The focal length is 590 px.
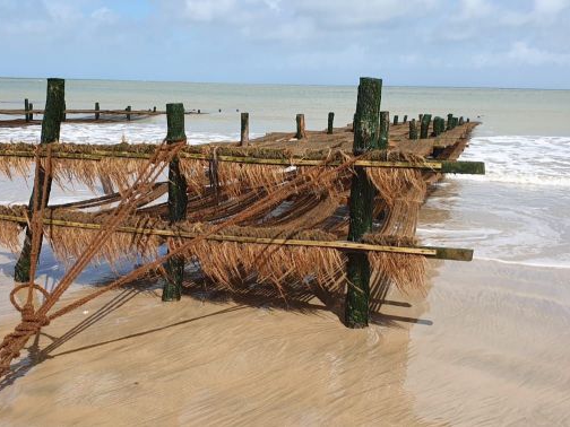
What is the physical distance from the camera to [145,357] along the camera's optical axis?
4115 millimetres

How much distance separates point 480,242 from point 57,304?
502 centimetres

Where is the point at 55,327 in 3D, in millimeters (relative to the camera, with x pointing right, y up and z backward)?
(-1788, -887, -4567)

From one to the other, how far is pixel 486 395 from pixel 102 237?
2.97 m

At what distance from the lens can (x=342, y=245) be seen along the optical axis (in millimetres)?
4331

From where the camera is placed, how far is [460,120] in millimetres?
26963

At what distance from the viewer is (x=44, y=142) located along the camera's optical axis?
5264mm

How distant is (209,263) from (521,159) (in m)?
14.1

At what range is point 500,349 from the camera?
4.48m

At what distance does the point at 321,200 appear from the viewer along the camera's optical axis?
684cm

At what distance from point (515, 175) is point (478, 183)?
4.23ft

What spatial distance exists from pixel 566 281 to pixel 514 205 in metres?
4.31

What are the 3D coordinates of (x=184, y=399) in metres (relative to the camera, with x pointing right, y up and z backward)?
(-0.61, -1.13, -3.58)

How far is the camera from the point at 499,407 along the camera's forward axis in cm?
368

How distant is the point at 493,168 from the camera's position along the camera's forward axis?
47.6 feet

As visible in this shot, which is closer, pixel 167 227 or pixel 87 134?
pixel 167 227

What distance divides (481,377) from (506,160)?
43.9 feet

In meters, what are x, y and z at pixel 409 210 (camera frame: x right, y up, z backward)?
(1.39, 0.03, -6.66)

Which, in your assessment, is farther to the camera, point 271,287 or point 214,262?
point 271,287

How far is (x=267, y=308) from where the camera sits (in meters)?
5.08

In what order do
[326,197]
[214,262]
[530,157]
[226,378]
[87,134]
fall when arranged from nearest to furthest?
[226,378]
[214,262]
[326,197]
[530,157]
[87,134]

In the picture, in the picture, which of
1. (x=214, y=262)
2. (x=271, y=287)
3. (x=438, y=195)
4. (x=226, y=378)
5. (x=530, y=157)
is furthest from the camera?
(x=530, y=157)

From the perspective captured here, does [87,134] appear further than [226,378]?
Yes
